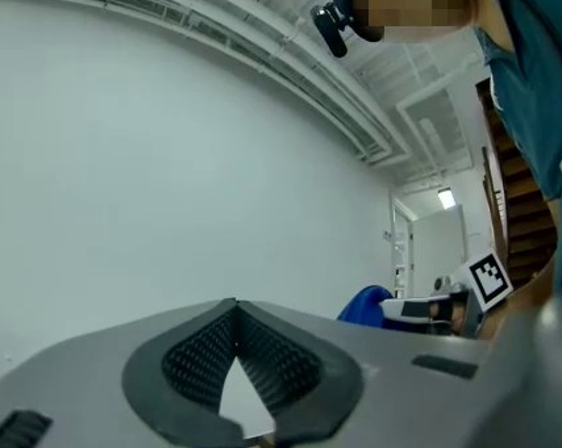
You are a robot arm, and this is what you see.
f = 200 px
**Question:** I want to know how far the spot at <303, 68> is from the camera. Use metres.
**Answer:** 1.188 metres

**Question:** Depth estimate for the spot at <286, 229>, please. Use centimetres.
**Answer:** 122.0 centimetres

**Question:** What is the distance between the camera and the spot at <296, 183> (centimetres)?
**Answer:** 135.1 centimetres

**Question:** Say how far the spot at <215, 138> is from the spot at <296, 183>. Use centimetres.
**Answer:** 62.0 centimetres

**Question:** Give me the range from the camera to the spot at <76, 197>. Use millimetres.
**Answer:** 531 millimetres

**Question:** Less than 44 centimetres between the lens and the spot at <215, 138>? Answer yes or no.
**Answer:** no

